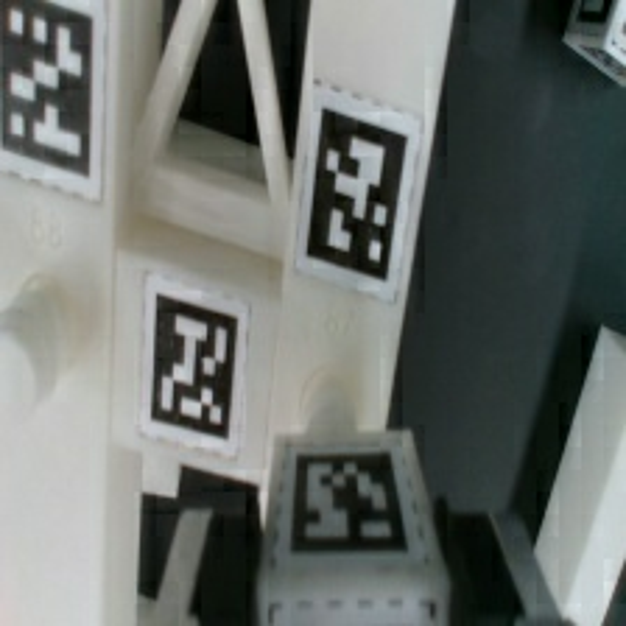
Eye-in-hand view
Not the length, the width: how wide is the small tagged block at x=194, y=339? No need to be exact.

3cm

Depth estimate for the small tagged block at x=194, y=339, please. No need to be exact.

12cm

